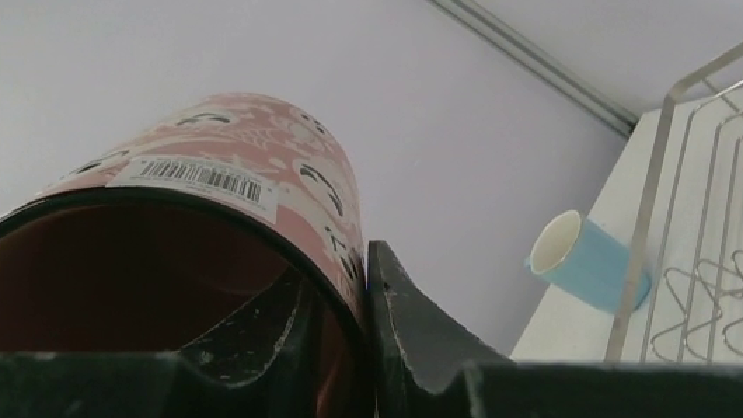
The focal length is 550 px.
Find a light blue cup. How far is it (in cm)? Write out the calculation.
Position in the image: (574, 255)
Edge pixels: (567, 291), (600, 229)
Apparent size = sqrt((600 - 567)**2 + (291 - 229)**2) = 70 px
Physical size ~ 7.6 cm
Distance = focal length * physical size / apparent size = 550 * 7.6 / 70 = 59.7 cm
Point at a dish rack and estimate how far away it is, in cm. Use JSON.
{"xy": [722, 213], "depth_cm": 56.3}
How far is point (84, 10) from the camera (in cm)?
77.7
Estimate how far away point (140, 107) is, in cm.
78.2
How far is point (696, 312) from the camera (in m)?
0.522
